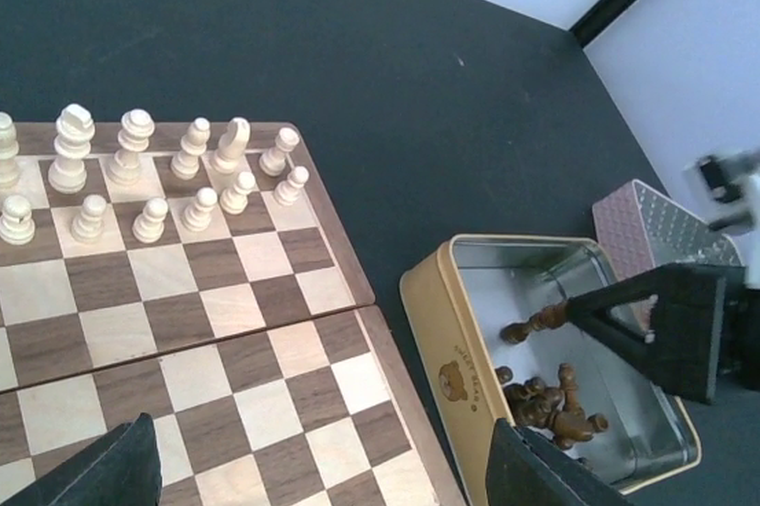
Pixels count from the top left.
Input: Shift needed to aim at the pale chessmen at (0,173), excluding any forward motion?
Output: Left by 6.2 inches, then up by 0.0 inches
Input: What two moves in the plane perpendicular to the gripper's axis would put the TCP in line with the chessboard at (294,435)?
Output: Left by 0.6 inches, then down by 5.0 inches
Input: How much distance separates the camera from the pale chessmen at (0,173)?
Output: ~10.2 inches
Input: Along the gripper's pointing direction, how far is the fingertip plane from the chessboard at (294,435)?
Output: ~5.5 inches
